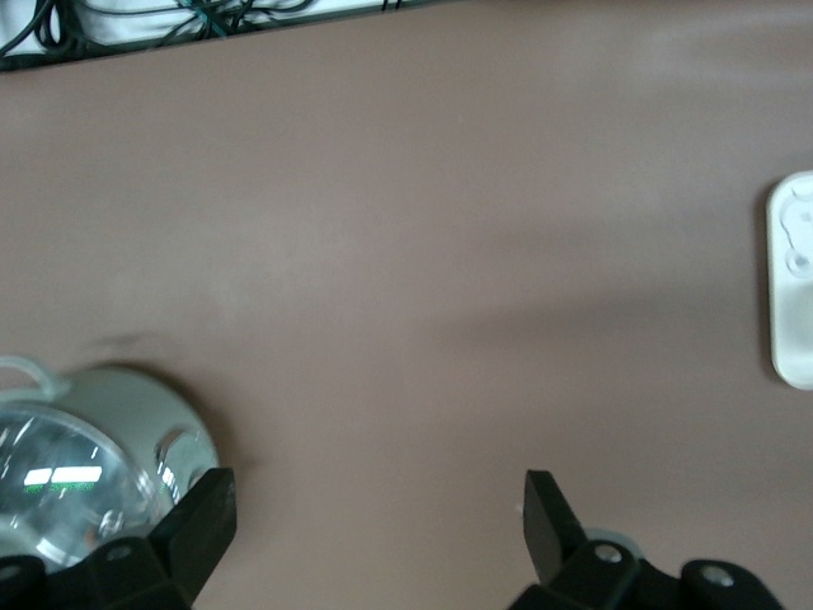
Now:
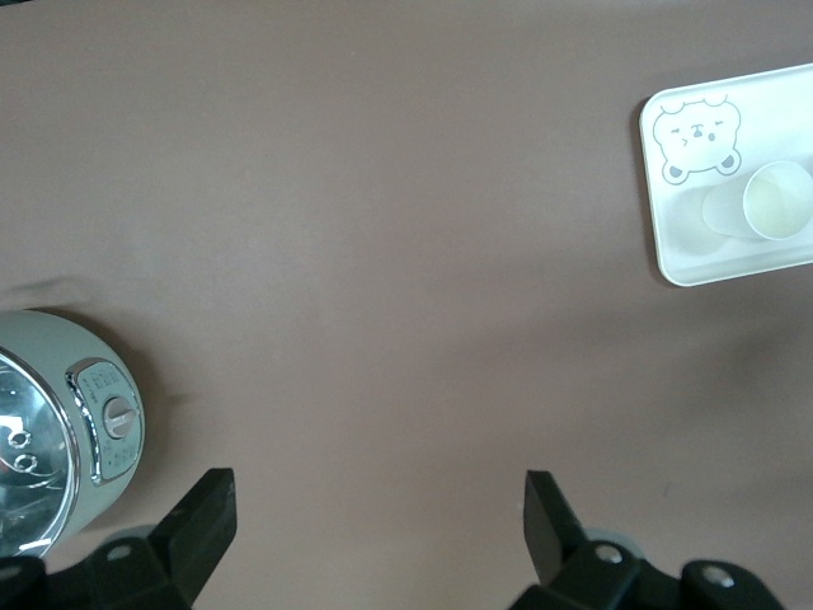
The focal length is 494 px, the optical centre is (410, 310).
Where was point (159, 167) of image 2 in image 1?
[249, 225]
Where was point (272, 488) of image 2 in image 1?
[341, 558]
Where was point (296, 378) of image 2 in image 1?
[375, 449]
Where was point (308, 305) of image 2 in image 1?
[392, 377]
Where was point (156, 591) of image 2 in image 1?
on the gripper
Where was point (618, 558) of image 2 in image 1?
on the gripper
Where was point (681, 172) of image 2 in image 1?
[807, 260]
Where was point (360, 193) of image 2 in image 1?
[456, 265]
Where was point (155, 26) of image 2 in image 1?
[255, 79]
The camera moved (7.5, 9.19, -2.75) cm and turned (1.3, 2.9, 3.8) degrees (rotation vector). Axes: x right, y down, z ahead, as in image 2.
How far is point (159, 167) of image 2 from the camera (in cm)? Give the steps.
In image 1: (249, 225)
Lens distortion: small
With the camera's turn undone = (249, 225) rotated by (-1.3, -2.9, -3.8) degrees = (216, 247)
Shift in y = 247 - 167 = 80 px
Pixels from centre = 247 - 310 = -63 px
Depth = (focal length * move down - pixels from centre * move ahead) / shift = (494 * 9.19 - (-63) * (-2.75)) / 80 = (4539.86 - 173.25) / 80 = 4366.61 / 80 = 54.6 cm
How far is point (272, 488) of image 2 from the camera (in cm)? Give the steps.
In image 1: (341, 558)
Lens distortion: small
With the camera's turn undone = (341, 558) rotated by (-1.3, -2.9, -3.8) degrees = (332, 579)
Shift in y = 579 - 488 = 91 px
Pixels from centre = 579 - 310 = 269 px
Depth = (focal length * move down - pixels from centre * move ahead) / shift = (494 * 9.19 - 269 * (-2.75)) / 91 = (4539.86 - (-739.75)) / 91 = 5279.61 / 91 = 58.0 cm
